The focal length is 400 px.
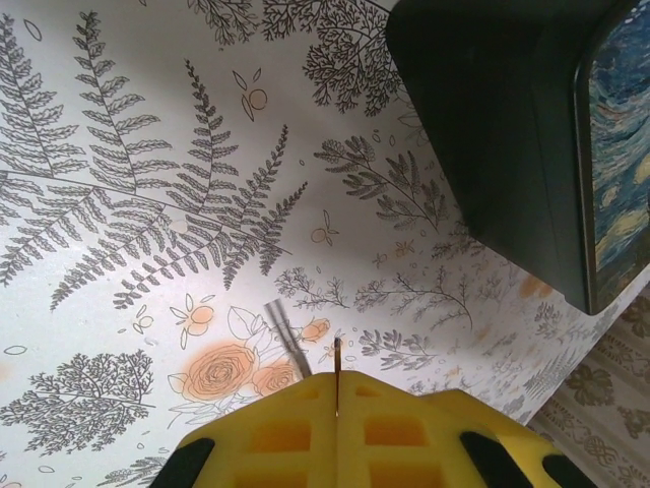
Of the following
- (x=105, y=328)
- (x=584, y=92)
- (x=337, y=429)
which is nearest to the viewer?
(x=337, y=429)

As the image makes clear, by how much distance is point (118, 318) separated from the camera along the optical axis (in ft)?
0.534

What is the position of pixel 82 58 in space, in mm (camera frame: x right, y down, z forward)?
(-72, -55, 115)

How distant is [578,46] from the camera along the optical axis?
10.0cm

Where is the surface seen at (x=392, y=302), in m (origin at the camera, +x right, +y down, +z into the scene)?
(0.042, 0.038, 0.260)

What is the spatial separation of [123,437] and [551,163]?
0.748ft

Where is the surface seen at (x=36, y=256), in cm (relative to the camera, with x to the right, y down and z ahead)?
(-10.1, 0.4, 13.5)

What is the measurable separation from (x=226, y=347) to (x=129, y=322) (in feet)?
0.172

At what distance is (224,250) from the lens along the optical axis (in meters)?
0.173

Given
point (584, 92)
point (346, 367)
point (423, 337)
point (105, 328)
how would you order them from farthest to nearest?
point (423, 337) → point (346, 367) → point (105, 328) → point (584, 92)

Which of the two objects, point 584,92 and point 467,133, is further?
point 467,133

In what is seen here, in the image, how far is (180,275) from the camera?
6.61 inches

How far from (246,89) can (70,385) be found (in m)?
0.143

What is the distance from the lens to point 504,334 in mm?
391

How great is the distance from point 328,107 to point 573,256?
12.6cm

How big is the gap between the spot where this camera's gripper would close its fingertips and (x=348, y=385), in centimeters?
1.4

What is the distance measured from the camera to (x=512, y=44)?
11.6 centimetres

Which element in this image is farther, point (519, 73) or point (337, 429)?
point (519, 73)

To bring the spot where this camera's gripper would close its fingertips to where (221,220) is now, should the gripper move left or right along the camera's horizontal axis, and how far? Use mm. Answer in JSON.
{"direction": "left", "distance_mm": 46}

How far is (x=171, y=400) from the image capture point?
20.1 centimetres

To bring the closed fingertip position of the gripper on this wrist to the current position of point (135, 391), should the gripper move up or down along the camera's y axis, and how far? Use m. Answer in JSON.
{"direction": "down", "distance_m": 0.036}

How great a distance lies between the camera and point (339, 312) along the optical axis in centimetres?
23.7

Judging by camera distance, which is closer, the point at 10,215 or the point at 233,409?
the point at 10,215

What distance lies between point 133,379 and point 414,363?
0.215 metres

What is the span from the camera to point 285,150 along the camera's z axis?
16.5cm

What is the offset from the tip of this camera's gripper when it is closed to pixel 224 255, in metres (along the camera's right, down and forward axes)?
(-0.048, -0.029, 0.081)

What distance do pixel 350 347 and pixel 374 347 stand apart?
0.91 inches
